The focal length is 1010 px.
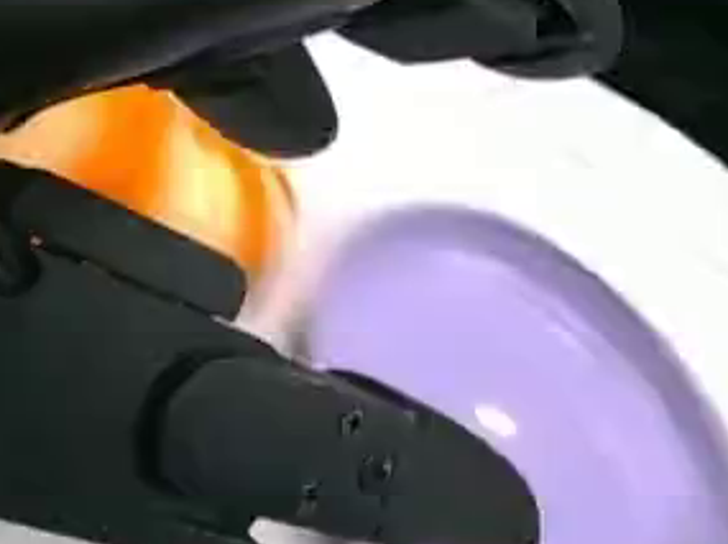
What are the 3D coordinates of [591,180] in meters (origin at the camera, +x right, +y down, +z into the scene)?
(0.118, -0.048, 0.517)

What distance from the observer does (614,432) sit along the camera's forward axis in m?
0.381

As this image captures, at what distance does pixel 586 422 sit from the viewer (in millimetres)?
378

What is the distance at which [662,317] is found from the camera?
47.6 cm

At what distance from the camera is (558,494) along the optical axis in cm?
34.9

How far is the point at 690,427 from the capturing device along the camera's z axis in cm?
38.7

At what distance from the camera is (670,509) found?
36.6 centimetres

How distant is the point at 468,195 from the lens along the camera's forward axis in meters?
0.440

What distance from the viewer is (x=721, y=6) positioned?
0.803 m

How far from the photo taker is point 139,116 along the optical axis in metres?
0.280

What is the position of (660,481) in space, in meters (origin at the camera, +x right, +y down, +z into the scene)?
(0.111, 0.079, 0.373)
